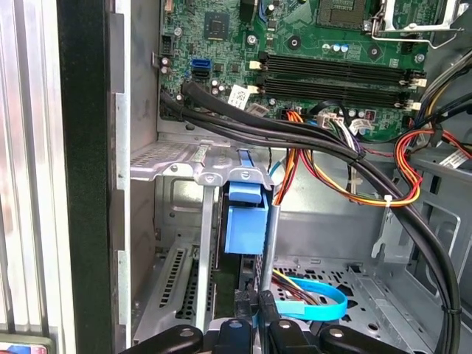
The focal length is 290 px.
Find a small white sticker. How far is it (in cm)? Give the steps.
Position in the image: (237, 93)
Edges: (235, 106), (242, 87)
Span in pixels = √((242 - 235)² + (106 - 87)²) = 20 px
True span ≈ 1.5 cm
Depth = focal length · true span / span in pixels = 290 · 1.5 / 20 = 21.8 cm
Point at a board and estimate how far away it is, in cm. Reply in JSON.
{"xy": [332, 43], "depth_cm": 26.5}
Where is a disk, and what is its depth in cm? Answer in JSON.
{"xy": [246, 225], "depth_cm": 15.8}
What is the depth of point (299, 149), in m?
0.231
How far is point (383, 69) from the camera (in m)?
0.270
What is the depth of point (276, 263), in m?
0.331
